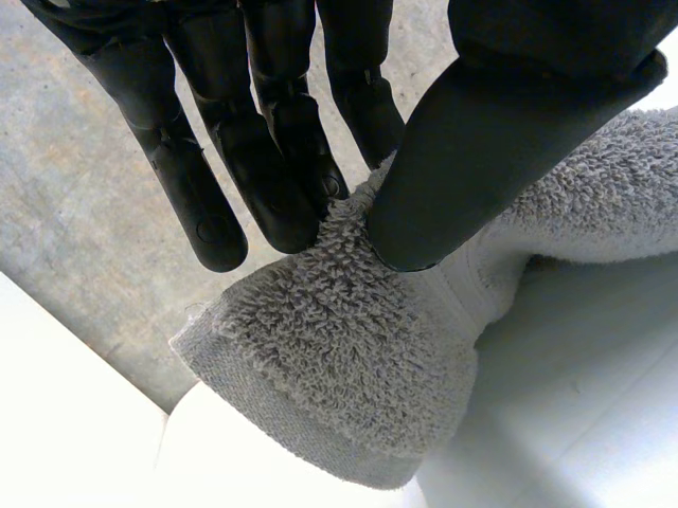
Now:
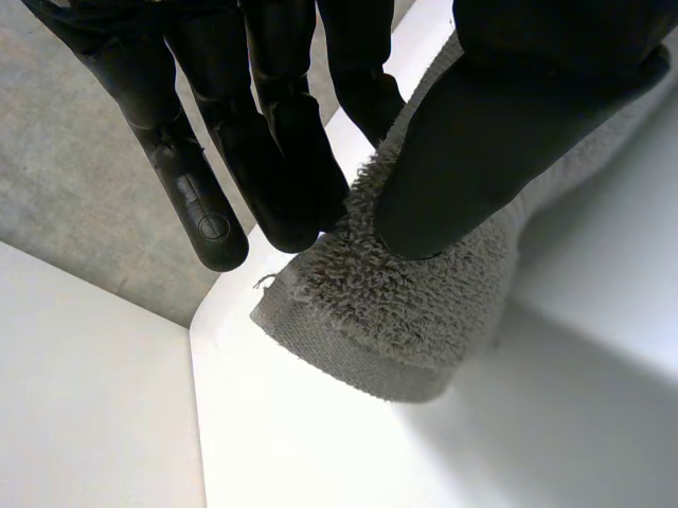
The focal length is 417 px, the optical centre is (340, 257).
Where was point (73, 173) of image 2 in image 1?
[105, 226]
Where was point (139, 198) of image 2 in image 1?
[161, 265]
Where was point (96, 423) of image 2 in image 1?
out of view
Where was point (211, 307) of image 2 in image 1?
[199, 398]
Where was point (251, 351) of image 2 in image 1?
[223, 478]
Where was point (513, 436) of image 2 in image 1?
out of view
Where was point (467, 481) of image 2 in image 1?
out of view
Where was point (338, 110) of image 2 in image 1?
hidden
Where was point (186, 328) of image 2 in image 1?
[167, 413]
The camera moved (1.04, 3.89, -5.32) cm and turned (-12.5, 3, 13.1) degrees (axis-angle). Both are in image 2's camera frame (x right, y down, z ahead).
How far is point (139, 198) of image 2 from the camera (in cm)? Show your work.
In image 1: (161, 265)
Lens distortion: small
Corrected for the turn = (161, 265) rotated by (12.5, -3, -13.1) degrees = (129, 218)
Shift in y = 218 - 198 = 20 px
Pixels from centre = 218 - 257 = -39 px
Depth = (focal length * move down - pixels from centre * move ahead) / shift = (417 * 3.89 - (-39) * (-5.32)) / 20 = (1622.13 - 207.48) / 20 = 1414.65 / 20 = 70.7 cm
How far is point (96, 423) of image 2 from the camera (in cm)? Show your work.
In image 1: out of view, so can't triangulate
Depth by eye ~ 44.3 cm
